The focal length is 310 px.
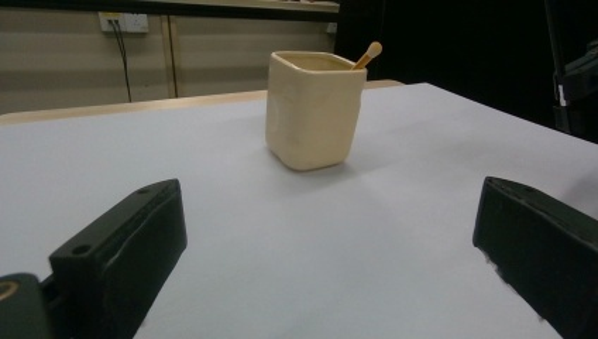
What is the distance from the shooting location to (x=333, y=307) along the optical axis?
19.9cm

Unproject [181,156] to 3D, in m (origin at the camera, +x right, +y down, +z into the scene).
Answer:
(-0.130, -0.015, 0.336)

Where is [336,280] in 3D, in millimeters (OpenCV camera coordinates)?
(26, 79, 218)

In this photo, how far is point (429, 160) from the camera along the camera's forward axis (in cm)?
39.3

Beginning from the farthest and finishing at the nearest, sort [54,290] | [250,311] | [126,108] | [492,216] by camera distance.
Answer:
1. [126,108]
2. [250,311]
3. [492,216]
4. [54,290]

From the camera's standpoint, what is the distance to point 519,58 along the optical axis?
38.65 inches

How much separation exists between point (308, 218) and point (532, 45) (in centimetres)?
107.2

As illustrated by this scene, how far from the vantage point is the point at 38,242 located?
8.55 inches

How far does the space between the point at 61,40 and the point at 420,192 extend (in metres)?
1.349

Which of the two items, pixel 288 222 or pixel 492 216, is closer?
pixel 492 216

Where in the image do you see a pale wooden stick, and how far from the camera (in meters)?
(367, 55), 0.297 meters

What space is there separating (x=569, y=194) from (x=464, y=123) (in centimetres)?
20.1

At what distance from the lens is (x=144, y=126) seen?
0.385 metres

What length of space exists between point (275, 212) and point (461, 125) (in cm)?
39.7

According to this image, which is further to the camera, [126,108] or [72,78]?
[72,78]

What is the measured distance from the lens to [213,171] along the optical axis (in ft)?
1.043

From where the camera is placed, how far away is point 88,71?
3.898 feet

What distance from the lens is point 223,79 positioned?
157.5 cm
